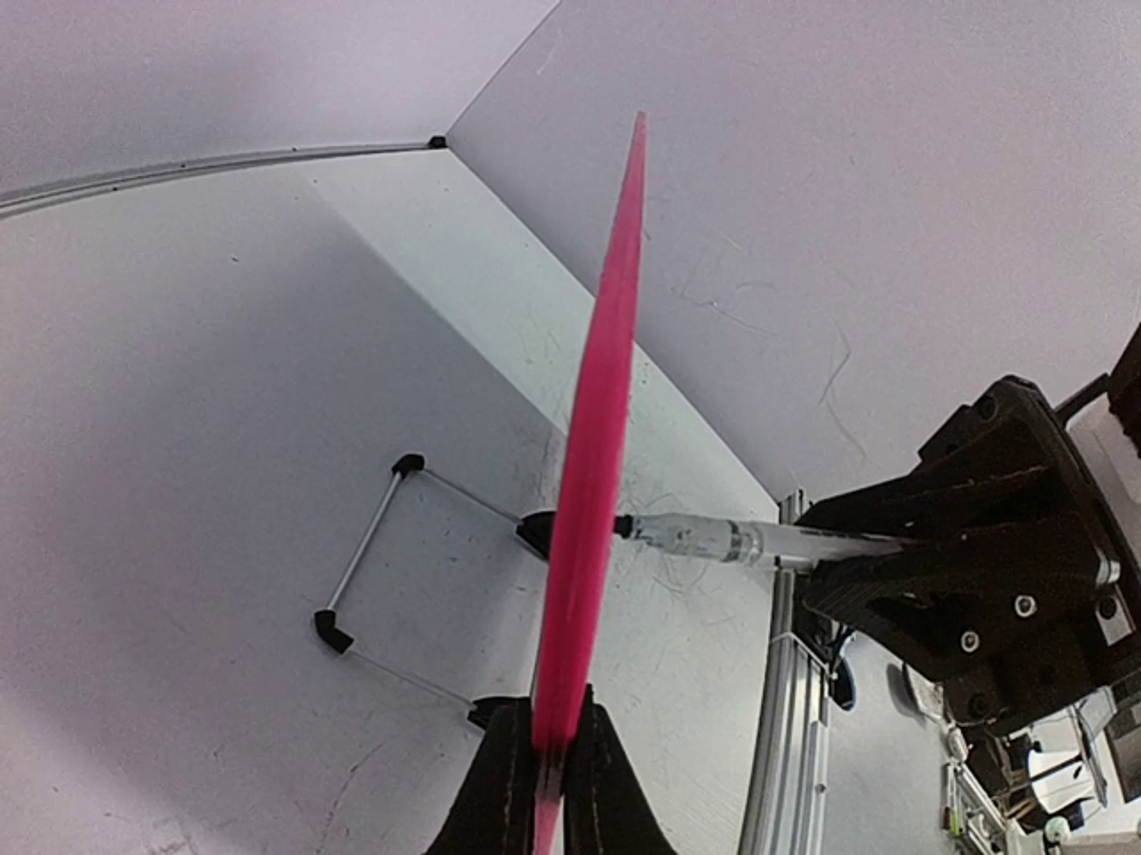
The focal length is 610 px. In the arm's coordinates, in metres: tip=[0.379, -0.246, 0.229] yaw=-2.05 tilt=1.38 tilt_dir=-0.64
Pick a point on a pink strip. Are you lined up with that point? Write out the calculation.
Pink strip: at (592, 471)
Going straight down, the gripper lands at: (243, 830)
Error right in the picture: about -0.030 m (measured parallel to the ground, though from here the point appears right of the landing spot)
Error up in the picture: about 0.008 m
Picture right, in the arm's axes = (cos(yaw), sin(yaw)) = (cos(-2.05), sin(-2.05)) = (-0.461, -0.887)
Picture up, in the arm's axes = (-sin(yaw), cos(yaw)) = (0.887, -0.461)
Move = error right * picture right + error up * picture up = -0.030 * (-0.461, -0.887) + 0.008 * (0.887, -0.461) = (0.021, 0.023) m
Goal = tip + move = (0.379, -0.246) + (0.021, 0.023) = (0.400, -0.223) m
Length of the move = sqrt(0.021^2 + 0.023^2) = 0.031 m
Lined up (within 0.02 m)? 0.031 >= 0.02, so no
